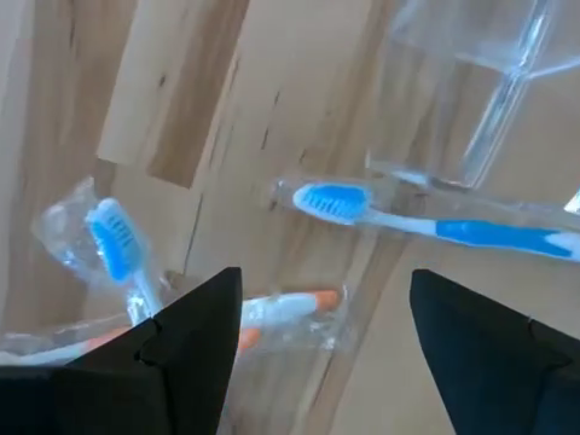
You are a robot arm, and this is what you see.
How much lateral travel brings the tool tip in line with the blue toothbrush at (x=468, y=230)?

Right by 0.069 m

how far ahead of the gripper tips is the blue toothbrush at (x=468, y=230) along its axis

0.065 m

